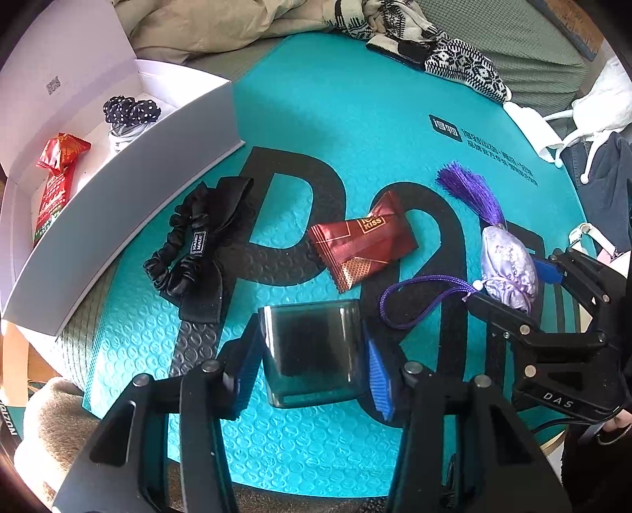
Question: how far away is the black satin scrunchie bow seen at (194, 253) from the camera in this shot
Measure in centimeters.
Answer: 14.8 centimeters

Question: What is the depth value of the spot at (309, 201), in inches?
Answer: 7.6 inches

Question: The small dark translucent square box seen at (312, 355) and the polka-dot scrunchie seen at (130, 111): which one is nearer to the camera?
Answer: the small dark translucent square box

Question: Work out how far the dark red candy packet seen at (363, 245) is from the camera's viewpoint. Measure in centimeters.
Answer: 16.8 centimeters

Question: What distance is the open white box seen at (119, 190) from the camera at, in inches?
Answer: 5.0 inches

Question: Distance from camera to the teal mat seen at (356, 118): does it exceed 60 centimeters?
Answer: no

